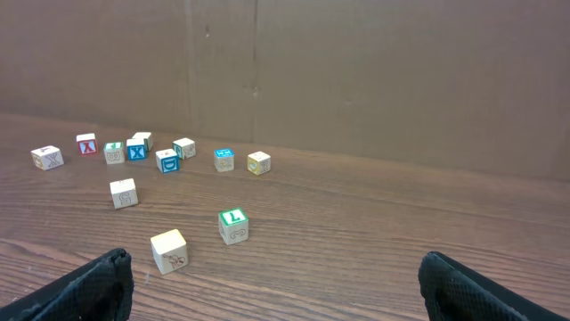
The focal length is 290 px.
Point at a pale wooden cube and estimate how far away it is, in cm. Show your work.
Location: (258, 159)
Edges: (259, 152), (259, 175)
Apparent size = 175 − 152 = 23 px
Physical size ≈ 4.2 cm
Distance from the camera = focal length × physical size / apparent size = 290 × 4.2 / 23 = 53.0 cm
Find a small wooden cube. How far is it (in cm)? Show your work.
Location: (46, 155)
Edges: (44, 147), (50, 169)
Apparent size = √((50 − 44)² + (169 − 147)²) = 23 px
Physical size ≈ 3.7 cm
Distance from the camera = focal length × physical size / apparent size = 290 × 3.7 / 23 = 46.7 cm
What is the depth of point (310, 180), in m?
0.515
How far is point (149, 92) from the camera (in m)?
0.650
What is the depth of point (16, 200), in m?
0.411
